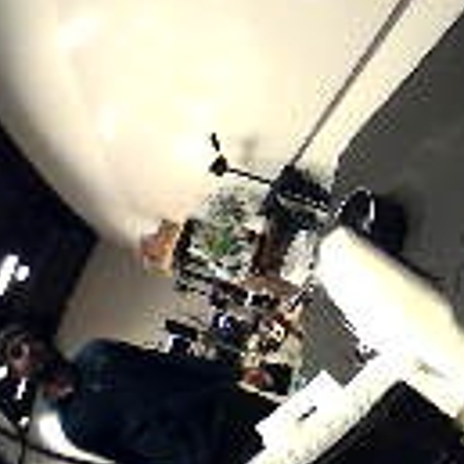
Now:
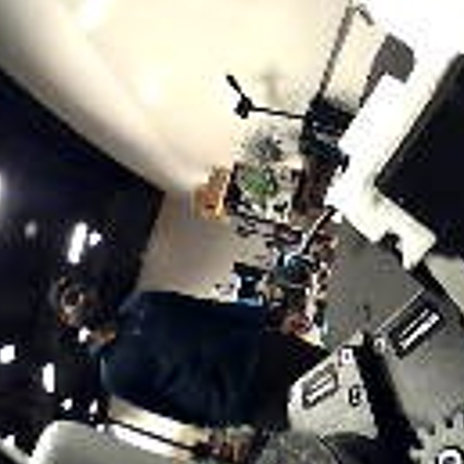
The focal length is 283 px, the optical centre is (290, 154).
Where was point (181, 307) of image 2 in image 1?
[137, 361]
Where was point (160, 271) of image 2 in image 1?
[81, 320]
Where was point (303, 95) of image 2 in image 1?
[274, 162]
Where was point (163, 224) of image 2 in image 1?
[93, 272]
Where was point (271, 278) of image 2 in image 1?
[206, 338]
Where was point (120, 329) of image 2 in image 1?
[77, 382]
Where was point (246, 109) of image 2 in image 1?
[221, 169]
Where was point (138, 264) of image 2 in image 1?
[61, 309]
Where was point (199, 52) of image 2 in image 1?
[186, 107]
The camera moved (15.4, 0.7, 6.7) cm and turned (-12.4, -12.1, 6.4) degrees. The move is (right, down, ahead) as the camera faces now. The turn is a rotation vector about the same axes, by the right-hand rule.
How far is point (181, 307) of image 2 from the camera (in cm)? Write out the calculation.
Same point in image 1: (137, 361)
Lens distortion: too large to triangulate
Depth by eye ≈ 94.8 cm
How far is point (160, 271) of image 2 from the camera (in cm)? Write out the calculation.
Same point in image 1: (81, 320)
Lens distortion: too large to triangulate
Depth by eye ≈ 487.0 cm
